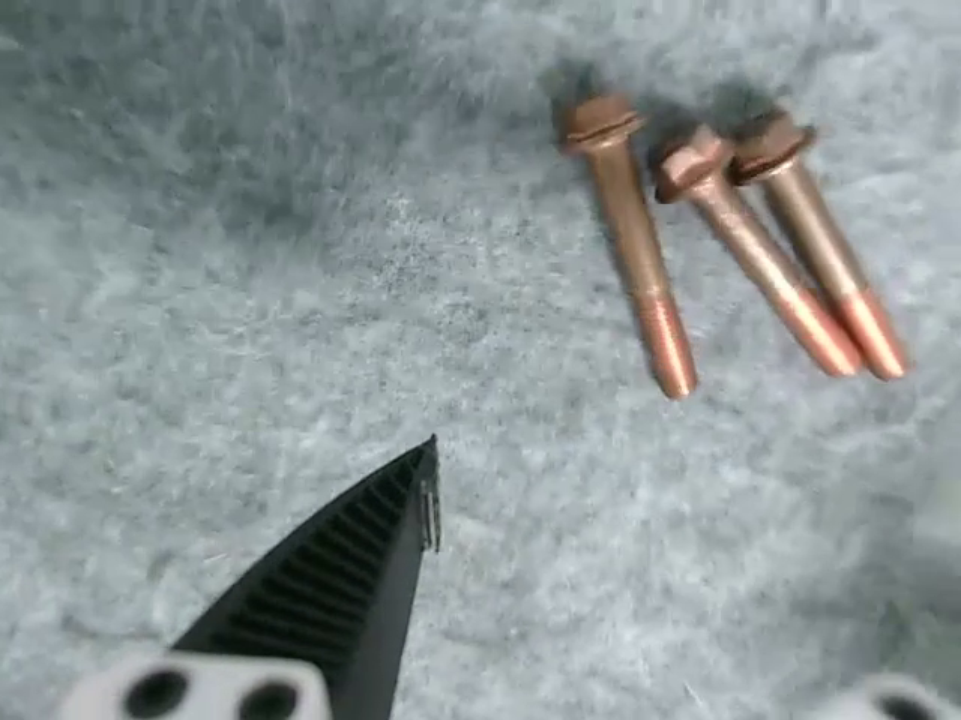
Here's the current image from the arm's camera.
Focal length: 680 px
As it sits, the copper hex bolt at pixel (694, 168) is 15 mm tall.
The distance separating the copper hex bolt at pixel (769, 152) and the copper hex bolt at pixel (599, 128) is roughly 38 mm.
